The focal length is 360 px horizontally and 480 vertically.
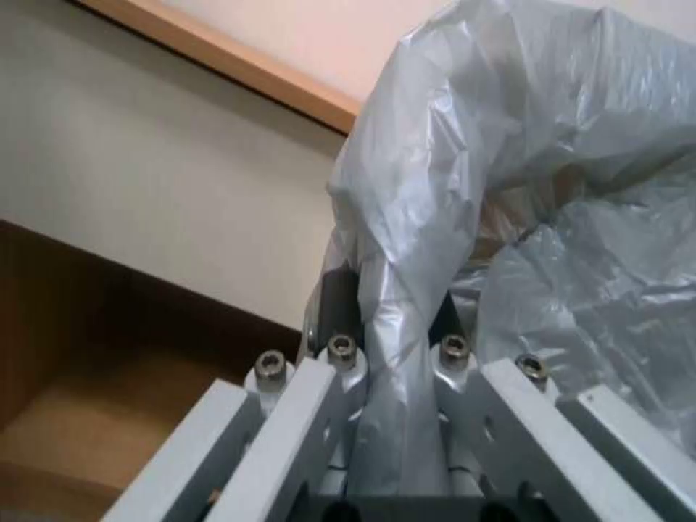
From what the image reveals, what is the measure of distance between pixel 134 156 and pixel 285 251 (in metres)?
0.13

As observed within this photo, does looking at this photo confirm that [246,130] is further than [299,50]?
No

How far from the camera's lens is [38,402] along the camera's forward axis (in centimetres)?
41.9

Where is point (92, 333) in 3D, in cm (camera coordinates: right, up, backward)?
(-37.9, -8.5, -52.0)

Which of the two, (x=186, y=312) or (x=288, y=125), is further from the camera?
(x=186, y=312)

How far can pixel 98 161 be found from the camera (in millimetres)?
283

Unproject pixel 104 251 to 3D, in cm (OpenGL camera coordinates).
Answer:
(-21.0, 0.4, -30.3)

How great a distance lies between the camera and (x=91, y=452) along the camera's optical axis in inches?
15.84

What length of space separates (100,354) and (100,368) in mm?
25

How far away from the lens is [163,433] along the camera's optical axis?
0.46 metres

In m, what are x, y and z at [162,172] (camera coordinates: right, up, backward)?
(-0.150, 0.053, -0.287)

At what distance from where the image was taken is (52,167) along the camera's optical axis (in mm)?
283

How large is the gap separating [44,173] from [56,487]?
26.6 centimetres

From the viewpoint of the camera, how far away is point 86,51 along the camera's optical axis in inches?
10.27

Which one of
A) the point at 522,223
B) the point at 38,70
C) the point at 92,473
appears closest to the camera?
the point at 522,223

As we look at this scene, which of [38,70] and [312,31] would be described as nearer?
[38,70]

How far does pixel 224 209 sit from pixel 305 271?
79mm

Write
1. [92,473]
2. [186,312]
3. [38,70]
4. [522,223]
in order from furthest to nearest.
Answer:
[186,312] → [92,473] → [38,70] → [522,223]

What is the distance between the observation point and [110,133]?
277 millimetres

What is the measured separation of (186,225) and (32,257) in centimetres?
19.6

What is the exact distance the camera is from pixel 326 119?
0.27 meters

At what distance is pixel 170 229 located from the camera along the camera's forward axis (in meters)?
0.30

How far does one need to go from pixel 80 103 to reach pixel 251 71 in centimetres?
14.0
